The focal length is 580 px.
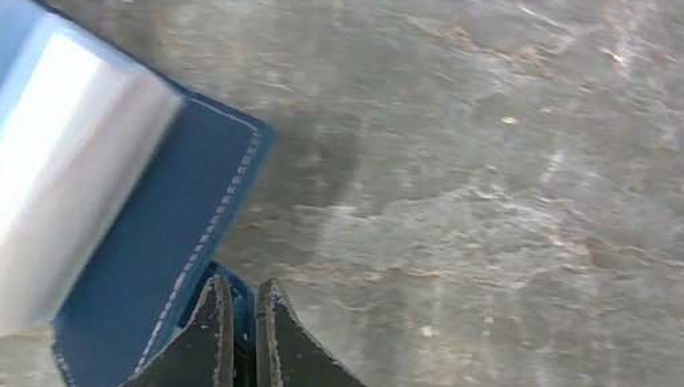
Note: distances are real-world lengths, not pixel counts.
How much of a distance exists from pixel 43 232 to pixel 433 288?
5.00 inches

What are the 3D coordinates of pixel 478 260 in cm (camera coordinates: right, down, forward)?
(4.4, 2.3, 20.1)

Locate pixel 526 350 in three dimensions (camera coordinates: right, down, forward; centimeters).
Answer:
(5.9, 5.2, 19.8)

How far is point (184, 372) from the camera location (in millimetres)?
82

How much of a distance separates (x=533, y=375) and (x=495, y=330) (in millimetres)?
19

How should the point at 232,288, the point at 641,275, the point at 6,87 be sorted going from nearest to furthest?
the point at 232,288
the point at 6,87
the point at 641,275

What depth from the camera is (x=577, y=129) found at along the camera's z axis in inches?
7.98

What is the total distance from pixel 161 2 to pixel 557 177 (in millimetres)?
154

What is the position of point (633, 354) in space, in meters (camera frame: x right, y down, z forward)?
(0.091, 0.051, 0.196)

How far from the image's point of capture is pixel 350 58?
0.209m

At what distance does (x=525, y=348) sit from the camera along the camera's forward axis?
19.8 centimetres

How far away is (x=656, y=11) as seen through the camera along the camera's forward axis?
20.4 centimetres

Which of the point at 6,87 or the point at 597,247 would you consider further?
the point at 597,247

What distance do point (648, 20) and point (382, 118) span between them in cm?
8.8

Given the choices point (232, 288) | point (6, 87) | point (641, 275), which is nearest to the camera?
point (232, 288)

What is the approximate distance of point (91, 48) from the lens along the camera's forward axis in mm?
157

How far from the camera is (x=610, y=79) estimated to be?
8.01 inches

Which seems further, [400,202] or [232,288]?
[400,202]

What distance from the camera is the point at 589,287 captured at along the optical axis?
0.198 metres

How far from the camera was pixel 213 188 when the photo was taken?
6.18 inches

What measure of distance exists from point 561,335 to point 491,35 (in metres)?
0.102

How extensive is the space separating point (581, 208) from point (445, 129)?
0.050 m

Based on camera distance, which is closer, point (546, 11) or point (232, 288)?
point (232, 288)
